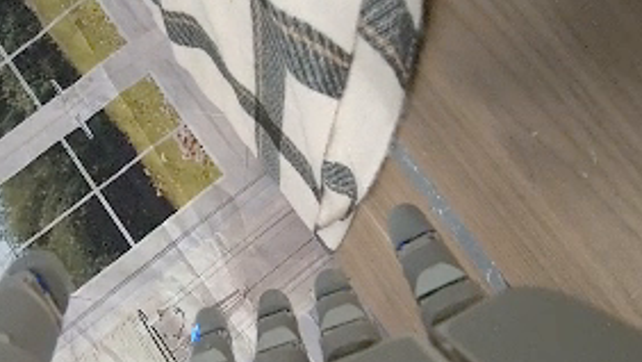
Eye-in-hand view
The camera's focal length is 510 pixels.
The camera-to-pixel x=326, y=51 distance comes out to 30.1 centimeters.
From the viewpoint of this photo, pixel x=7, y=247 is 49.9 centimeters away.
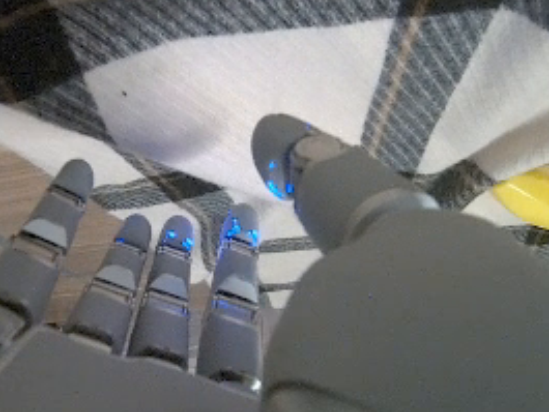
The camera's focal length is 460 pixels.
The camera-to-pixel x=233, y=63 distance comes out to 20.1 centimeters.
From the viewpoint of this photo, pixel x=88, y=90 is 19.1 centimeters away.
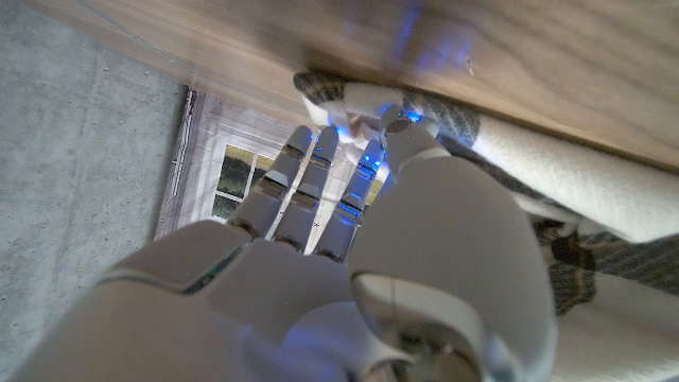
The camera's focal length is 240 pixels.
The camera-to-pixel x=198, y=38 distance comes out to 17.9 centimeters.
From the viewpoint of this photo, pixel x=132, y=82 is 50.9 centimeters away.
